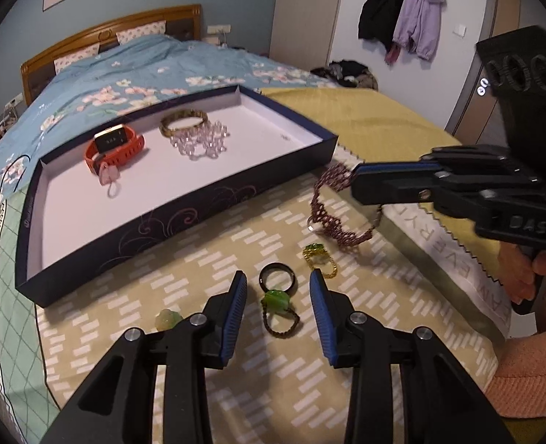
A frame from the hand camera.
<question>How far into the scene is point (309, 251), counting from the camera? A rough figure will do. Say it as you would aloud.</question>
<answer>one hundred forty-one millimetres</answer>
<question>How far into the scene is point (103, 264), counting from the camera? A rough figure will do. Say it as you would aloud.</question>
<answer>one hundred fifteen millimetres</answer>
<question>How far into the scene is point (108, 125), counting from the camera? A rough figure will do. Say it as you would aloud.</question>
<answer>one hundred ninety-eight millimetres</answer>
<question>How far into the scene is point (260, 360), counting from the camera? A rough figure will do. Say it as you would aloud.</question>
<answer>one hundred three millimetres</answer>
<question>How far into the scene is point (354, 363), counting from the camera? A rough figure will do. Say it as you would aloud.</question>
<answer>sixty-five millimetres</answer>
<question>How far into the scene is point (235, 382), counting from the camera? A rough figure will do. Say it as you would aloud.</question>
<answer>ninety-three millimetres</answer>
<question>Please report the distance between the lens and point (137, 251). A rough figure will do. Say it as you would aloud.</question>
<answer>one hundred thirty-one millimetres</answer>
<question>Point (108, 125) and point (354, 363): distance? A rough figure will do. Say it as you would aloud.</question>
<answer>three hundred ten millimetres</answer>
